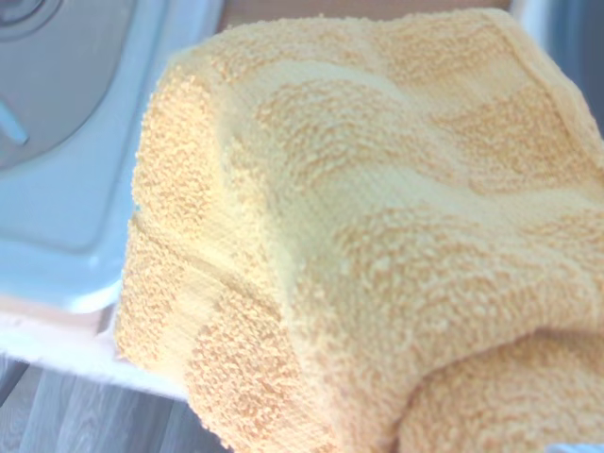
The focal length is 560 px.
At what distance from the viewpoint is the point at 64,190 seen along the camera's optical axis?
28.8 centimetres

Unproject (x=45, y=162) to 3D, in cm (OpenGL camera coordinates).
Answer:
(-13.3, 3.4, -28.8)

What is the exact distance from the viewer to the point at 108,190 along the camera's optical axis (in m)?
0.291

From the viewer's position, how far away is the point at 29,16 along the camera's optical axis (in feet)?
0.964

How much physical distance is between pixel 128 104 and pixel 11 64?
0.061 meters

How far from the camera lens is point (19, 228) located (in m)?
0.284

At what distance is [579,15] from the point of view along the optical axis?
0.315 m

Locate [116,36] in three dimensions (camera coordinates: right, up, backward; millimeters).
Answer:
(-101, 101, -297)

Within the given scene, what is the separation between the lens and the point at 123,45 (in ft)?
0.973

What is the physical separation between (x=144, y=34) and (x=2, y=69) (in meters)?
0.073

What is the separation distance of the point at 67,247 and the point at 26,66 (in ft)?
0.312

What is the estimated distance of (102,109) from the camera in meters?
0.293

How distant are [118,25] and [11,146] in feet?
0.271

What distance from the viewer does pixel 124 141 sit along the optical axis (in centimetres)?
29.3

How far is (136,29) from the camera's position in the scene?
0.979ft

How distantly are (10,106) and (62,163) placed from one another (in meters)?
0.039

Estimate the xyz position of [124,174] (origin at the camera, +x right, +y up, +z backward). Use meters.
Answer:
(-0.096, 0.029, -0.293)

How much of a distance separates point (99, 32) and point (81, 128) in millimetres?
51
